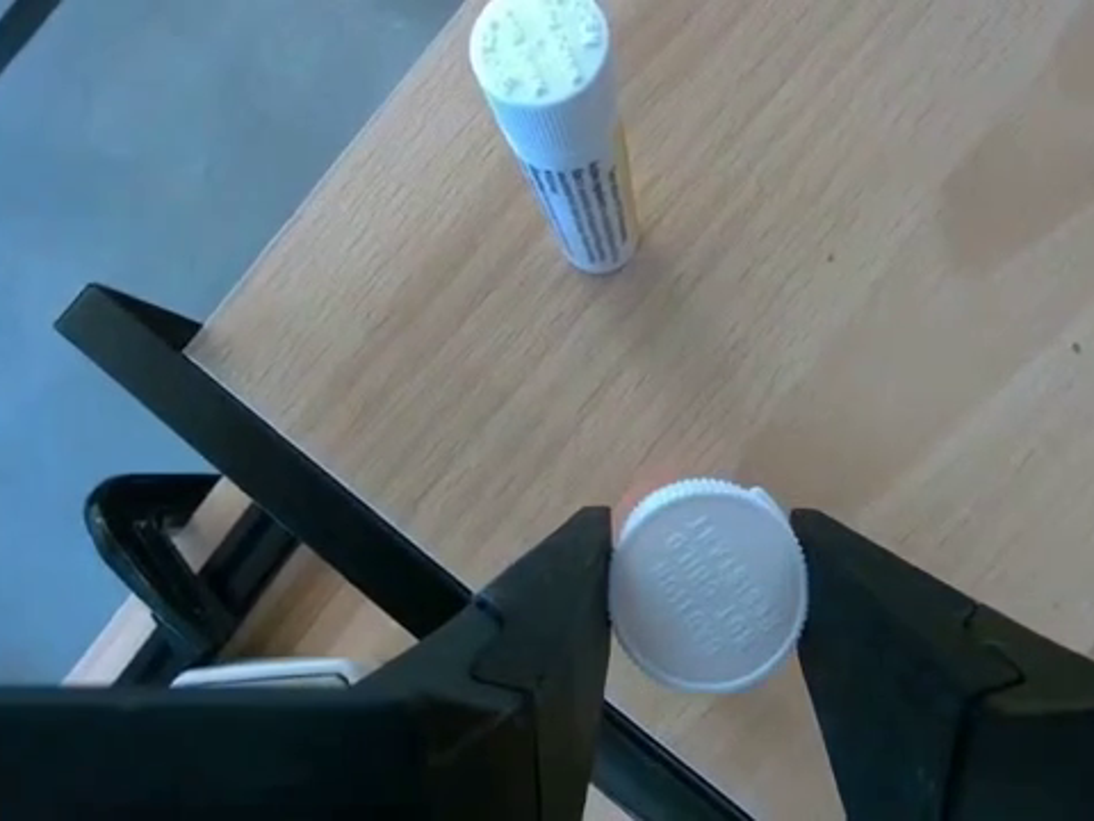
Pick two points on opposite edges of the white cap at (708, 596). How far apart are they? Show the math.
Actual size ≈ 2.6 cm
Edges: (708, 480), (708, 692)
Size in pixels = 692 - 480 = 212 px
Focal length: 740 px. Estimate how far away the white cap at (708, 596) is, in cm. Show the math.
Distance from the camera = focal length * actual size / size in pixels = 740 * 2.6 / 212 = 9.1 cm
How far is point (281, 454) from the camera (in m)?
0.132
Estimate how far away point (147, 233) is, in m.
1.243
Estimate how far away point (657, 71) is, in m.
0.166
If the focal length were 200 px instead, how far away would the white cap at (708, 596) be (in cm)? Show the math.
Distance from the camera = focal length * actual size / size in pixels = 200 * 2.6 / 212 = 2.5 cm
